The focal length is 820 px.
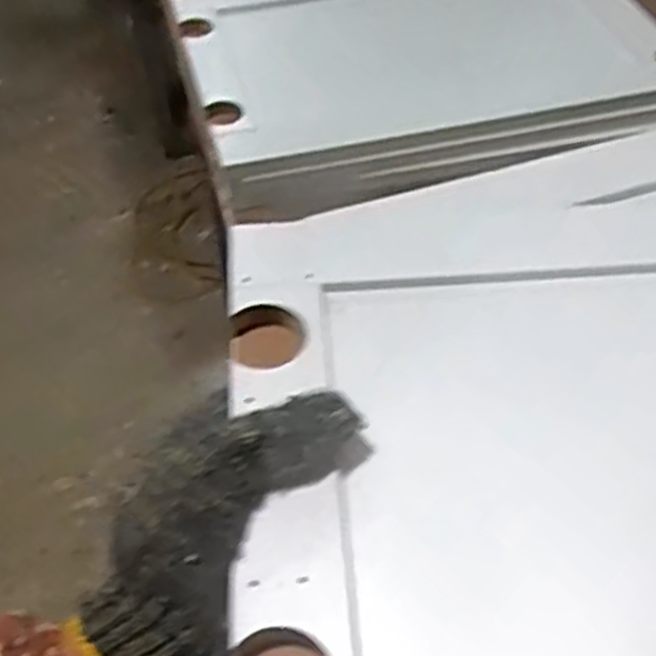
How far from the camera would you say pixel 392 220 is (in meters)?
0.387

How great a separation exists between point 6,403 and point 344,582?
155.3cm

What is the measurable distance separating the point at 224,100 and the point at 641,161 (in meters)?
0.368

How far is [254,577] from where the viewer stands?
260mm

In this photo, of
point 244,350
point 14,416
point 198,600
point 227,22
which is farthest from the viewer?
point 14,416

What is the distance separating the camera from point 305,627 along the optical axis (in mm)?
252

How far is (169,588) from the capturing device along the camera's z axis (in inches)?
9.90

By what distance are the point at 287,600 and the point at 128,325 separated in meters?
1.638

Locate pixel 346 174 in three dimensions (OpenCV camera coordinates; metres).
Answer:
(0.015, -0.119, 0.641)

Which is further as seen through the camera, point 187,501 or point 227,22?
point 227,22

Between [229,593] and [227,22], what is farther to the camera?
[227,22]

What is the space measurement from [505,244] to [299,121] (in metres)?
0.362

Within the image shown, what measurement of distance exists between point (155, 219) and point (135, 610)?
176.8cm

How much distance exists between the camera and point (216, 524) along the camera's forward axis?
0.257 meters

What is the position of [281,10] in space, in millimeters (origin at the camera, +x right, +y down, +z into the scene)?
(-44, -299, 788)

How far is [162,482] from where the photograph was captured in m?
0.265

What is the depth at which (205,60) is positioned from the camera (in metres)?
0.726

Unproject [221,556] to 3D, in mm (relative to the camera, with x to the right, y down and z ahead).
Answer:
(-34, 73, 258)

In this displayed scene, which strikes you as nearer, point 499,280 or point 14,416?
point 499,280

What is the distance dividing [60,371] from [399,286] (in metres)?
1.530

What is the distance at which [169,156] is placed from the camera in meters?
1.982

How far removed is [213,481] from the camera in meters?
0.261

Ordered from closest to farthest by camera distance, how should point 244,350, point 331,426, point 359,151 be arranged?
point 331,426 → point 244,350 → point 359,151
